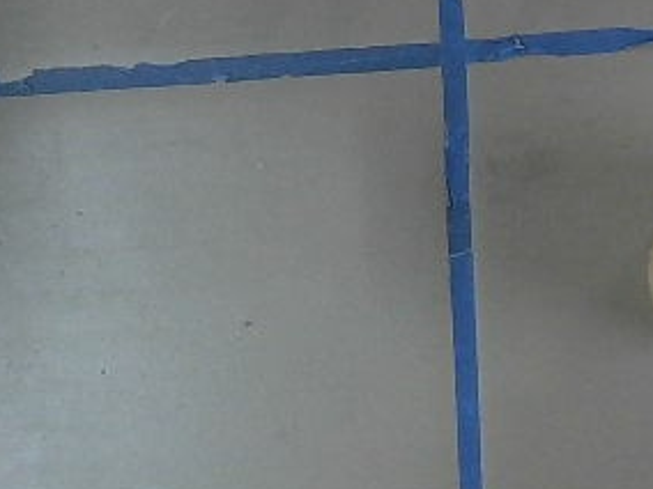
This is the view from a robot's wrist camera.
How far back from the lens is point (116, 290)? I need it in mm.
460 millimetres from the camera.

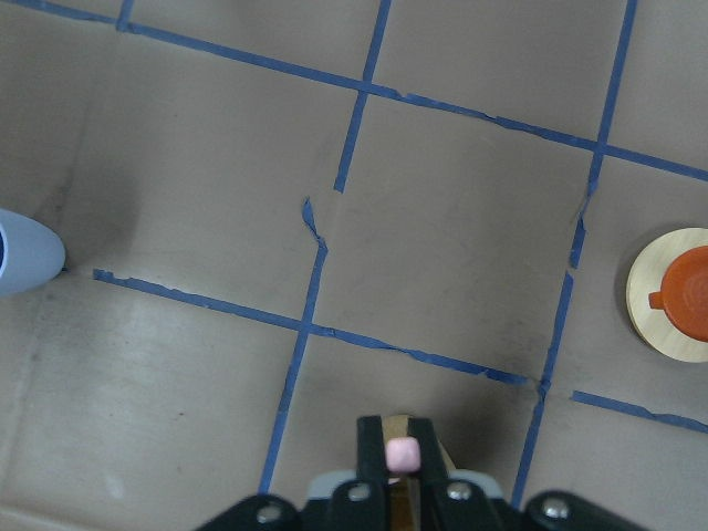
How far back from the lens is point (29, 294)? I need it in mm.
489 millimetres from the camera.

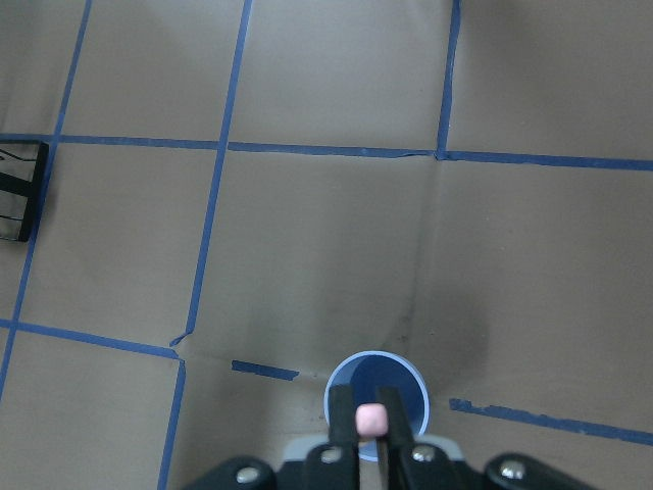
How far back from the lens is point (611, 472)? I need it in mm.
394 millimetres from the camera.

